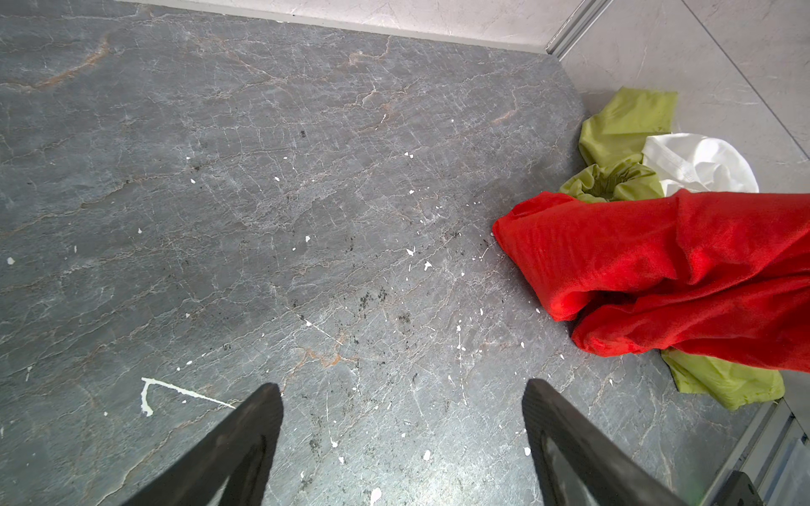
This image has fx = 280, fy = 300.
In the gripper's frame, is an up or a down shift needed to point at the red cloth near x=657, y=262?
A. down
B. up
A.

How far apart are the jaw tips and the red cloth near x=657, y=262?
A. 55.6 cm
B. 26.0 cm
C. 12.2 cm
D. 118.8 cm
B.

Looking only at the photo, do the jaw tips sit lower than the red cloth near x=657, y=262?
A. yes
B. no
A.

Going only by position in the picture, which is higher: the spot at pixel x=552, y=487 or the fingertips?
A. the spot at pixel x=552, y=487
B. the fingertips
B.

